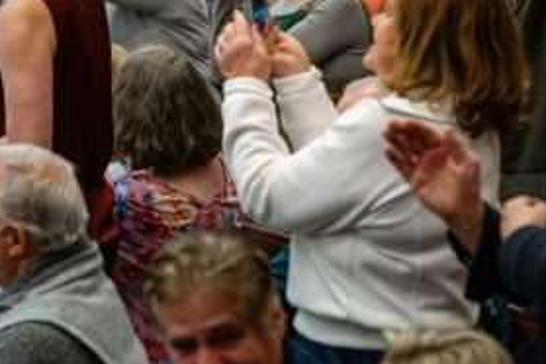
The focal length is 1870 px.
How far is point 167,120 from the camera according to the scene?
13.4ft

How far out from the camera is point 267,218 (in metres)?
3.05

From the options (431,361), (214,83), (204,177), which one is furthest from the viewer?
(214,83)

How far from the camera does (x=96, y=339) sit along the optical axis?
3.14 m

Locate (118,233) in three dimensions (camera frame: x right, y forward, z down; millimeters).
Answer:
(-319, 3855, 107)

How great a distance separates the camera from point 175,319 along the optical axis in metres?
2.78

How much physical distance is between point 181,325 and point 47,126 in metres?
0.91

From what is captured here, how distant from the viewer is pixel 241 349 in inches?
108

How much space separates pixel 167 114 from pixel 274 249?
38cm

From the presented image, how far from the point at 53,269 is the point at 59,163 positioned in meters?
0.19

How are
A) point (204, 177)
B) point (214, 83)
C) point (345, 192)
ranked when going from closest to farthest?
point (345, 192) → point (204, 177) → point (214, 83)

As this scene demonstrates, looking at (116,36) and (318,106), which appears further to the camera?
(116,36)

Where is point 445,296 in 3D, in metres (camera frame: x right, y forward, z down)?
(0.28, 3.10, 0.19)

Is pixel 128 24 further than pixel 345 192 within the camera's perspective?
Yes

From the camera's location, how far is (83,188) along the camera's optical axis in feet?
12.3

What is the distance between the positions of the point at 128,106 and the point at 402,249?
4.07ft

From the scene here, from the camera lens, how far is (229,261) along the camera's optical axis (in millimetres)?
2805

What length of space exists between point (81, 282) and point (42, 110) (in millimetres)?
489

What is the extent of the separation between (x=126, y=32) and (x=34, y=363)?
264cm

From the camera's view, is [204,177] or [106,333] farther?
[204,177]

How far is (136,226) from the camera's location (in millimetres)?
4060

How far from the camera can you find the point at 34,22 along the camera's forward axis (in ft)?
11.7

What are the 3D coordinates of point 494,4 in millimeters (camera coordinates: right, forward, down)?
(357, 3037, -286)
